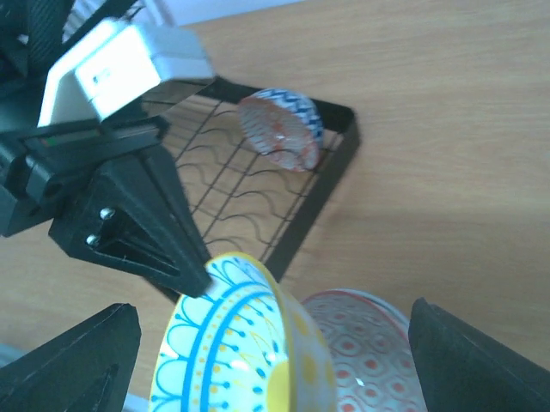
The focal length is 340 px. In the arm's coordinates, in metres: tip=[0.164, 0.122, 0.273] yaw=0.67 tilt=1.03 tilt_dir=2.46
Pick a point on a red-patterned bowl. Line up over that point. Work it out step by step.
Red-patterned bowl: pixel (363, 330)
Spot straight below the gripper: (297, 336)
Gap right in the image: about 0.007 m
Gap up in the image: about 0.028 m
Image right, in the arm's axes = (cos(yaw), sin(yaw)) = (cos(0.67), sin(0.67)) = (0.784, 0.621)
Image up, in the arm's axes = (-sin(yaw), cos(yaw)) = (-0.621, 0.784)
Move = gap right * image right + gap up * image up = 0.007 * (0.784, 0.621) + 0.028 * (-0.621, 0.784) = (-0.012, 0.026) m
New position = tip + move = (0.164, 0.122) + (-0.012, 0.026) = (0.152, 0.148) m
Length of the move = sqrt((-0.012)^2 + 0.026^2) = 0.029 m
Lined up already (within 0.02 m)? 0.029 >= 0.02, so no
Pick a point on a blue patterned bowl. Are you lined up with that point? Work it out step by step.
Blue patterned bowl: pixel (278, 136)
Spot straight below the gripper: (297, 336)
Gap right in the image: about -0.082 m
Gap up in the image: about 0.292 m
Image right, in the arm's axes = (cos(yaw), sin(yaw)) = (cos(0.67), sin(0.67)) = (0.784, 0.621)
Image up, in the arm's axes = (-sin(yaw), cos(yaw)) = (-0.621, 0.784)
Move = gap right * image right + gap up * image up = -0.082 * (0.784, 0.621) + 0.292 * (-0.621, 0.784) = (-0.246, 0.178) m
New position = tip + move = (0.164, 0.122) + (-0.246, 0.178) = (-0.082, 0.300) m
Length of the move = sqrt((-0.246)^2 + 0.178^2) = 0.304 m
Lined up (within 0.02 m)? 0.304 >= 0.02, so no
